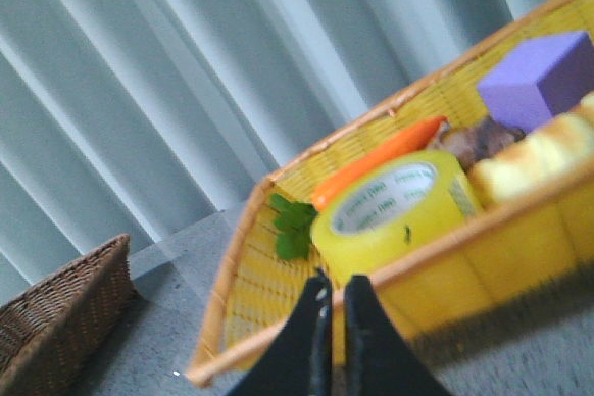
Q1. If only the purple block at x=545, y=76 can be moved, which way, left or right, should it go in the camera image to line up with the gripper? Format: JSON
A1. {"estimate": "left"}

Q2. Discarding the one that sits higher in the picture, which of the purple block at x=545, y=76 or the wide yellow roll is kept? Format: JSON
A2. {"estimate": "the wide yellow roll"}

Q3. Suppose the purple block at x=545, y=76 was accidentally set down in the wide yellow roll's spot. To return it, should it go right or left in this view? Format: JSON
A3. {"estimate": "right"}

